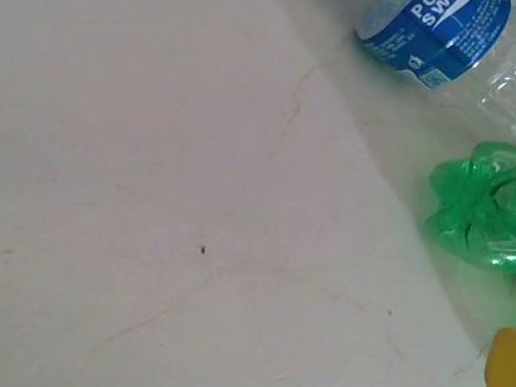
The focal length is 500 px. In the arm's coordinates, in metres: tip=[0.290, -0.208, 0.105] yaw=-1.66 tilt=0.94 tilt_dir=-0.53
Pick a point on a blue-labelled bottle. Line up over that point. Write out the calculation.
Blue-labelled bottle: at (442, 23)
Going straight down, the gripper lands at: (108, 360)
Error right in the image ~ 0.130 m
Error up in the image ~ 0.146 m
Image right, in the arm's axes = (cos(yaw), sin(yaw)) = (cos(-1.66), sin(-1.66)) = (-0.089, -0.996)
Image up, in the arm's axes = (-sin(yaw), cos(yaw)) = (0.996, -0.089)
Move = error right * image right + error up * image up = 0.130 * (-0.089, -0.996) + 0.146 * (0.996, -0.089) = (0.134, -0.142) m
Target = tip + move = (0.290, -0.208) + (0.134, -0.142) = (0.424, -0.350) m
Length of the move = sqrt(0.134**2 + (-0.142)**2) = 0.195 m
Lined up before the move (within 0.02 m)? 0.195 >= 0.02, so no
